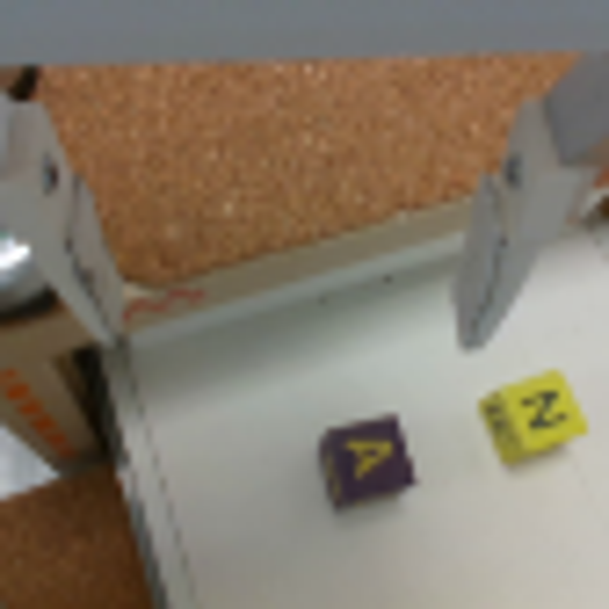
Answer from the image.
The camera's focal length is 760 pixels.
Where in the image do you see a yellow cube, and how far from the camera (in centimetres)? Answer "unknown" if you can't see it.
<532, 424>, 37.4 cm

Point to the purple cube, then give the depth in centimetres. Answer "unknown" if you can't see it.
<366, 460>, 35.7 cm

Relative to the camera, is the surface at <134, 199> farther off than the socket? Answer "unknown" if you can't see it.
unknown

